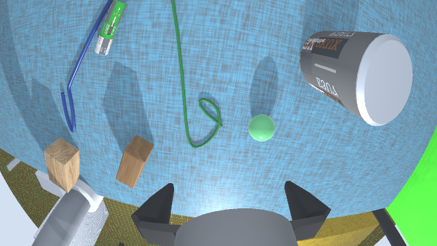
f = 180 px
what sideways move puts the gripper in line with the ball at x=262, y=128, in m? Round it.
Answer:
0.04 m right.
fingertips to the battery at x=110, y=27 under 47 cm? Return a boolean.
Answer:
True
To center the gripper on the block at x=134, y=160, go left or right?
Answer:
Left.
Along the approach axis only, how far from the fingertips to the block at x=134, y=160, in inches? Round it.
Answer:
2 in.
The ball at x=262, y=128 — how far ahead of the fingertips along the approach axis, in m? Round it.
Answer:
0.07 m.
